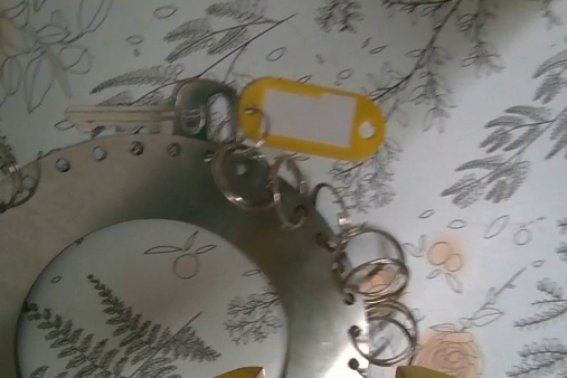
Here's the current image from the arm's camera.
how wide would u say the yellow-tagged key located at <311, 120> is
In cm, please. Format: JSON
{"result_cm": 2.3}
